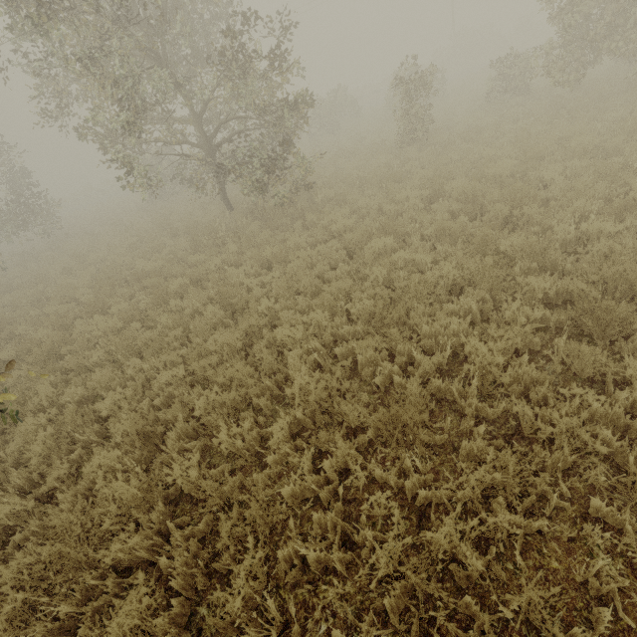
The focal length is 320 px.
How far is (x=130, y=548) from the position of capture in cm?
358

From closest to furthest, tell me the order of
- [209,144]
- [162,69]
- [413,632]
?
[413,632]
[162,69]
[209,144]

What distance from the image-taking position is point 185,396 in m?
5.11

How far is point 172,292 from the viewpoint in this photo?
864cm

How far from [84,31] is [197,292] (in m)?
6.64

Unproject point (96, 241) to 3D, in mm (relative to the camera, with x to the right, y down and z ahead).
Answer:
(-12670, -4393, 18141)

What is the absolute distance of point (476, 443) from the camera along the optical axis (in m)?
3.30

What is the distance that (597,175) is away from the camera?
7.15 m

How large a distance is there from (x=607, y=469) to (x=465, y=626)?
6.49 ft

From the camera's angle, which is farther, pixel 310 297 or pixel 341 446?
pixel 310 297

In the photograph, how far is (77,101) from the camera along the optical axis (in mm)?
11344

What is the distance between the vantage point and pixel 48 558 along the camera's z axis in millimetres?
3305

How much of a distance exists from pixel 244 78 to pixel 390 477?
37.4ft

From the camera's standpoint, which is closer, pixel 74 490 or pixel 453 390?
pixel 453 390

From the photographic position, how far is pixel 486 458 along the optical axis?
10.2 ft

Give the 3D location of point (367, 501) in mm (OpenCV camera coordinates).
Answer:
(538, 1995, 3479)

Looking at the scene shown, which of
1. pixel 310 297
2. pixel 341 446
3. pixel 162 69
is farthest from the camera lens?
pixel 162 69

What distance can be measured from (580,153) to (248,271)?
29.2 ft

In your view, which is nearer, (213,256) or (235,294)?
(235,294)

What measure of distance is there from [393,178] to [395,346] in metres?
7.62

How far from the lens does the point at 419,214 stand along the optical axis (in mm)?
8031

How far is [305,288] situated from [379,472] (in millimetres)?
4301
